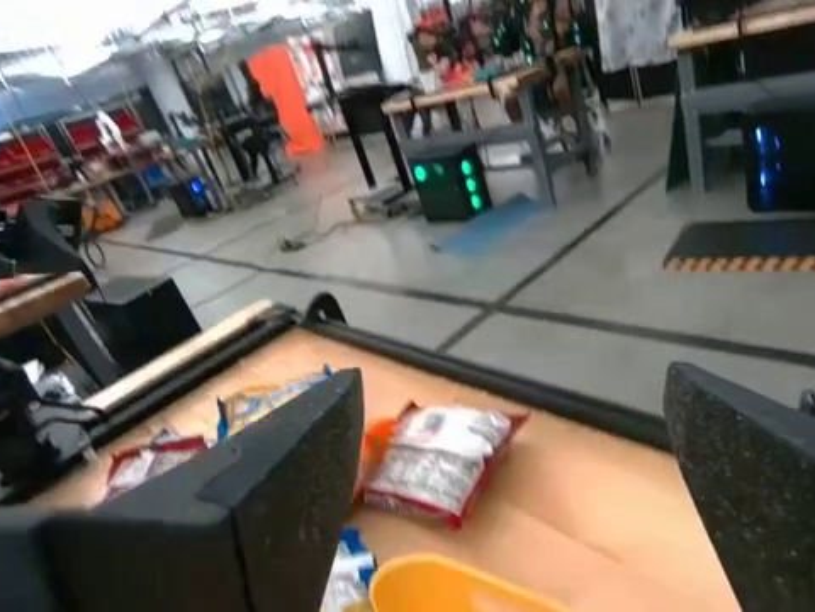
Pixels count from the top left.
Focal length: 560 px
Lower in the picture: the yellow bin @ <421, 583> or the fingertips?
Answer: The yellow bin @ <421, 583>.
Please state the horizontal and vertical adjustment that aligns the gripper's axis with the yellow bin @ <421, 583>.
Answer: Left 3.1 cm and down 18.7 cm.
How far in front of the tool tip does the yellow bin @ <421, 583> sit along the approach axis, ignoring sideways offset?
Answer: ~12.7 cm.
